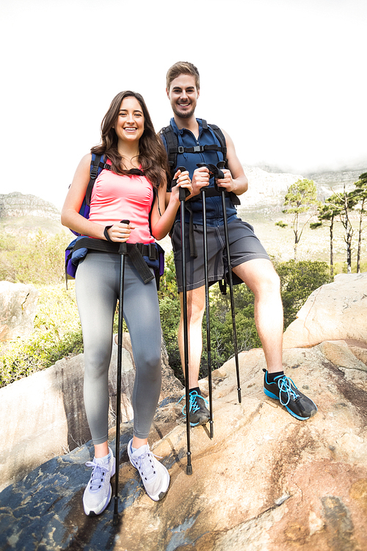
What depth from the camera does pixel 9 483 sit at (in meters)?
3.86

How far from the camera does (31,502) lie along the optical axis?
2270mm

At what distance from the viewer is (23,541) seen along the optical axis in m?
1.91

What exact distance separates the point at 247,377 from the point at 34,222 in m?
81.7

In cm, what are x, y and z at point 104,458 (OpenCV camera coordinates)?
(-56, 131, 222)

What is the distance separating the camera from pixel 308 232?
65375 mm

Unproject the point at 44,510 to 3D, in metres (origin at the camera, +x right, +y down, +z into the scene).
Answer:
(-0.97, 1.64, 2.18)

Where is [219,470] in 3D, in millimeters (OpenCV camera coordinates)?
(257, 1381, 2203)

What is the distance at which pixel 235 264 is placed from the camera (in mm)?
2846

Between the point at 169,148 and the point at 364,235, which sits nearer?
the point at 169,148

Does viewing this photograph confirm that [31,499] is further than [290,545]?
Yes

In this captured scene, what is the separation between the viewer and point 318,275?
1230 cm

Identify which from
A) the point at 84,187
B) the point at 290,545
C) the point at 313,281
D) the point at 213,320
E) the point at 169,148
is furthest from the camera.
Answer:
the point at 313,281

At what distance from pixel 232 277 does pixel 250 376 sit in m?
1.58

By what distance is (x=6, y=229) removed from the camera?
66.4 m

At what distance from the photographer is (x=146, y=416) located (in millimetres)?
2275

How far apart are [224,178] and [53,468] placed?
117 inches

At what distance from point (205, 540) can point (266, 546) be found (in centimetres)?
38

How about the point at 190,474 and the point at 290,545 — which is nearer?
the point at 290,545

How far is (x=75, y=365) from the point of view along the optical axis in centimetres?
490

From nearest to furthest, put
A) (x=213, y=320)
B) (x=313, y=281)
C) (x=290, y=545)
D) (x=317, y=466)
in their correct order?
(x=290, y=545), (x=317, y=466), (x=213, y=320), (x=313, y=281)

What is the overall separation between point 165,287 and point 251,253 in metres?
6.31

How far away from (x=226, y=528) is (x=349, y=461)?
0.88m
